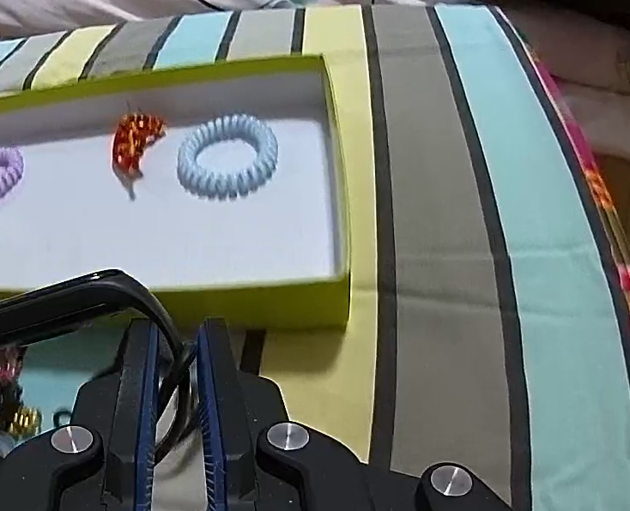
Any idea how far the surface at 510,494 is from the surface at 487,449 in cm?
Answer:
1.9 centimetres
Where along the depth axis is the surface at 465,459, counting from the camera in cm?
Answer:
17.1 centimetres
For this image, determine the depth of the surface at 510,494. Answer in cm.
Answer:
16.0 centimetres
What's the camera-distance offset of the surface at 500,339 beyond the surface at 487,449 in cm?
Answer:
2.7 centimetres
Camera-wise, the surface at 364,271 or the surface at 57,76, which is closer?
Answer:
the surface at 364,271
